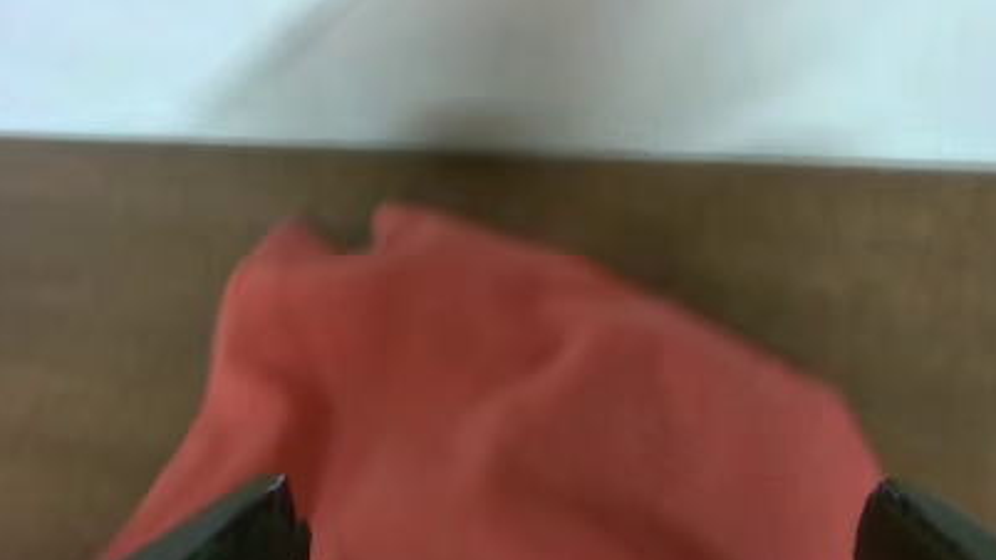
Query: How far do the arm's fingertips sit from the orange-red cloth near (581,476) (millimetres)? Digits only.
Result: 89
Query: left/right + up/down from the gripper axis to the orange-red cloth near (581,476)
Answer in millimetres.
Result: right 1 / down 56
